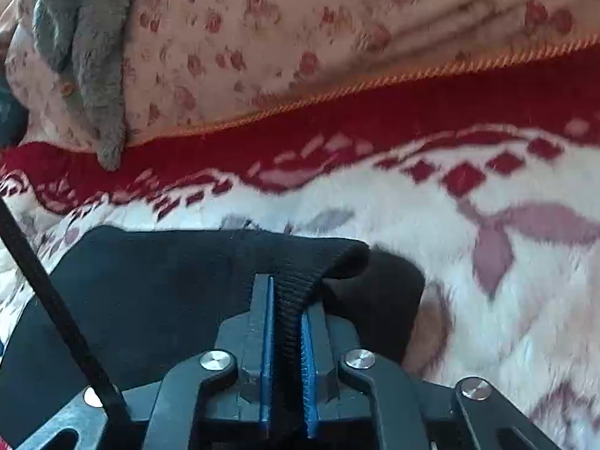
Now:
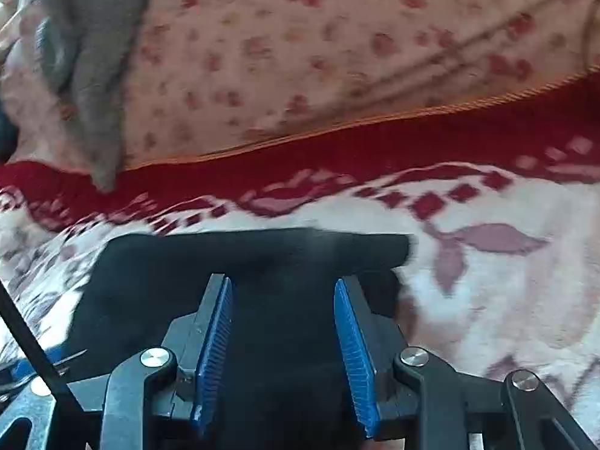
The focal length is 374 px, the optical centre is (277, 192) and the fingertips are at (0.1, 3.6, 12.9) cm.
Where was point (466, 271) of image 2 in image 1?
[514, 265]
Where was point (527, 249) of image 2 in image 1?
[588, 237]
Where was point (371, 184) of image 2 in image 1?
[394, 153]
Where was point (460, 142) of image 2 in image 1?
[497, 103]
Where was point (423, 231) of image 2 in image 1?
[460, 212]
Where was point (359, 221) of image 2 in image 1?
[381, 199]
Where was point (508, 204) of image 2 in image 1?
[561, 178]
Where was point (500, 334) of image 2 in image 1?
[557, 351]
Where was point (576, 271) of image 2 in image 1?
out of view
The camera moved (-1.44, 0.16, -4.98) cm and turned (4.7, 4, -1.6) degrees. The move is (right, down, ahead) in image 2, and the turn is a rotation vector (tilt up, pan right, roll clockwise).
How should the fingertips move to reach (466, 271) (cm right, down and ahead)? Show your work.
In image 1: (514, 265)
Lens distortion: noticeable, but triangulation still works here
Without the rotation = (514, 265) rotated by (-4.7, -4, 1.6) degrees = (481, 300)
Parallax in y = 300 - 271 = 29 px
Pixels from centre = 300 - 192 = 108 px
Depth = (focal length * move down - pixels from centre * move ahead) / parallax = (374 * 0.16 - 108 * (-4.98)) / 29 = (59.84 - (-537.84)) / 29 = 597.68 / 29 = 20.6 cm
Right of the camera: about 11.6 cm
Down from the camera: about 4.9 cm
Offset = (right, down, depth) - fingertips = (11.6, 4.9, 20.6) - (0.1, 3.6, 12.9) = (11.5, 1.3, 7.7) cm
Between the fingers? no
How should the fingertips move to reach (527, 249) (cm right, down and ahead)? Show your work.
In image 1: (588, 237)
Lens distortion: noticeable, but triangulation still works here
Without the rotation = (588, 237) rotated by (-4.7, -4, 1.6) degrees = (548, 273)
Parallax in y = 273 - 249 = 24 px
Pixels from centre = 273 - 192 = 81 px
Depth = (focal length * move down - pixels from centre * move ahead) / parallax = (374 * 0.16 - 81 * (-4.98)) / 24 = (59.84 - (-403.38)) / 24 = 463.22 / 24 = 19.3 cm
Right of the camera: about 15.6 cm
Down from the camera: about 3.6 cm
Offset = (right, down, depth) - fingertips = (15.6, 3.6, 19.3) - (0.1, 3.6, 12.9) = (15.5, 0.0, 6.4) cm
Between the fingers? no
